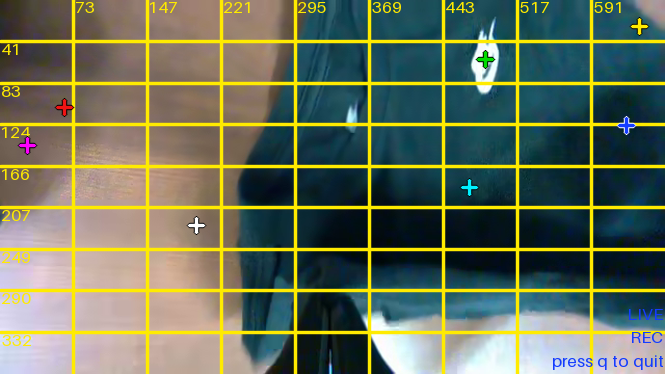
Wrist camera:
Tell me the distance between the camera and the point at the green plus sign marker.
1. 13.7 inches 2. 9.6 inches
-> 2.
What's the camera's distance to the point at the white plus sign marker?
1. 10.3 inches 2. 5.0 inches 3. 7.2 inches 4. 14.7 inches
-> 3.
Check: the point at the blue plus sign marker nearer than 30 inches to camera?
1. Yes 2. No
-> 1.
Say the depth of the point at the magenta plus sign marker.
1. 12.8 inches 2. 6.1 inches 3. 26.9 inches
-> 2.
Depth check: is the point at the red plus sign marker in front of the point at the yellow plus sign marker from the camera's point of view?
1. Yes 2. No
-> 1.
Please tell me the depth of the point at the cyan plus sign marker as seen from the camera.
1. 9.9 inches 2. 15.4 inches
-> 1.
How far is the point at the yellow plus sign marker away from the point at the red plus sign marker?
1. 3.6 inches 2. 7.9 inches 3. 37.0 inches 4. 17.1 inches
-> 4.
